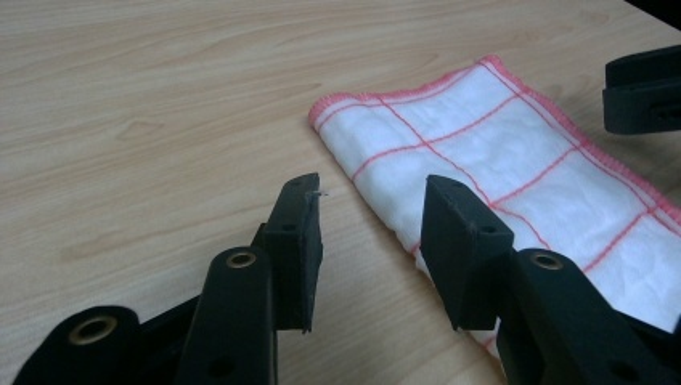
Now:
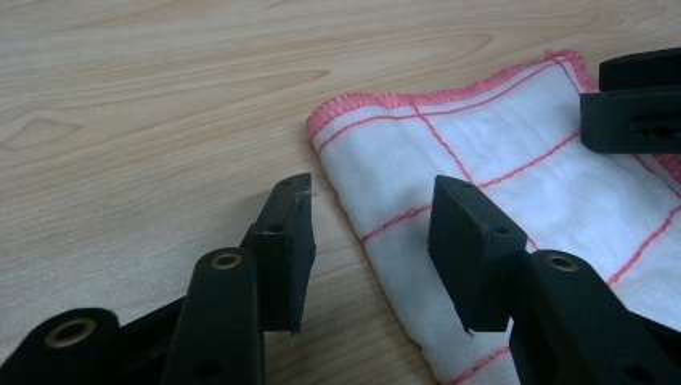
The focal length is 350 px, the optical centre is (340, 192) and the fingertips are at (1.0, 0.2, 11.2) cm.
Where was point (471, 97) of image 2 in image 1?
[421, 93]
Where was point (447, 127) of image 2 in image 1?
[404, 110]
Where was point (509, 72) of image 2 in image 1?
[449, 76]
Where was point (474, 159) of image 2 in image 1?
[423, 127]
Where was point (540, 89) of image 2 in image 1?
[471, 83]
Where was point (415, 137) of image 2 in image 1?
[382, 116]
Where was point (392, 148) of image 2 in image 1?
[367, 123]
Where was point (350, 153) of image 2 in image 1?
[340, 128]
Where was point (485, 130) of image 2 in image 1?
[431, 111]
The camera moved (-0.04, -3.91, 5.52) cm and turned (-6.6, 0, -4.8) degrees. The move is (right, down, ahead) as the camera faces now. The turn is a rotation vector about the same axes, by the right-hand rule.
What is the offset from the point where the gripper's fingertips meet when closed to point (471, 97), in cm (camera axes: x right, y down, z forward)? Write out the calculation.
In image 1: (421, 93)
Lens distortion: small
With the camera's turn undone = (421, 93) rotated by (6.6, 0, 4.8) degrees = (434, 55)
Shift in y = 55 - 97 = -42 px
Pixels from centre = 55 - 192 = -137 px
Depth = (focal length * move down - pixels from centre * move ahead) / shift = (350 * (-3.91) - (-137) * 5.52) / (-42) = (-1368.5 - (-756.24)) / (-42) = -612.26 / (-42) = 14.6 cm
Right of the camera = (x - centre x) * depth / focal length = (471 - 340) * 14.6 / 350 = 5.5 cm
Down from the camera = (y - centre y) * depth / focal length = (97 - 192) * 14.6 / 350 = -4.0 cm
Offset = (right, down, depth) - fingertips = (5.5, -4.0, 14.6) - (1.0, 0.2, 11.2) = (4.5, -4.2, 3.4) cm
Would closing now pinch that exact spot? no
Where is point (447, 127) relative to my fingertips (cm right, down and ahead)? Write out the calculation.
In image 1: (404, 110)
Lens distortion: small
With the camera's turn undone = (404, 110) rotated by (6.6, 0, 4.8) degrees = (415, 72)
Shift in y = 72 - 127 = -55 px
Pixels from centre = 72 - 192 = -120 px
Depth = (focal length * move down - pixels from centre * move ahead) / shift = (350 * (-3.91) - (-120) * 5.52) / (-55) = (-1368.5 - (-662.4)) / (-55) = -706.1 / (-55) = 12.8 cm
Right of the camera = (x - centre x) * depth / focal length = (447 - 340) * 12.8 / 350 = 3.9 cm
Down from the camera = (y - centre y) * depth / focal length = (127 - 192) * 12.8 / 350 = -2.4 cm
Offset = (right, down, depth) - fingertips = (3.9, -2.4, 12.8) - (1.0, 0.2, 11.2) = (2.9, -2.6, 1.6) cm
Would closing now pinch that exact spot? no
